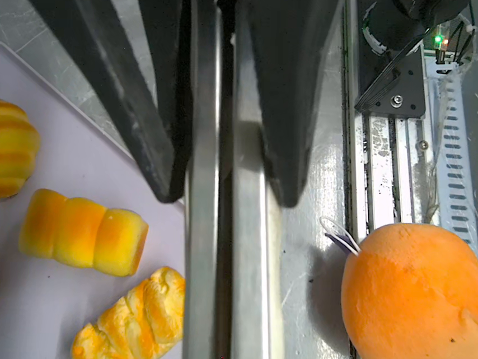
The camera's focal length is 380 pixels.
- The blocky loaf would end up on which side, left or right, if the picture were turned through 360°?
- left
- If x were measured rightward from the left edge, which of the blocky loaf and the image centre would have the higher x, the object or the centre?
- the centre
